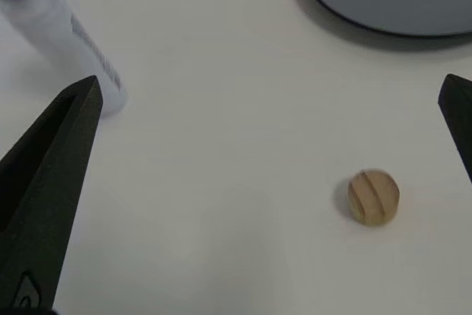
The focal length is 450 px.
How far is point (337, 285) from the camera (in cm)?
27.7
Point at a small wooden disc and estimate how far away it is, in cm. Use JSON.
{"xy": [374, 196], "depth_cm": 28.2}
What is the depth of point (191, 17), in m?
0.444
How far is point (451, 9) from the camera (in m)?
0.374
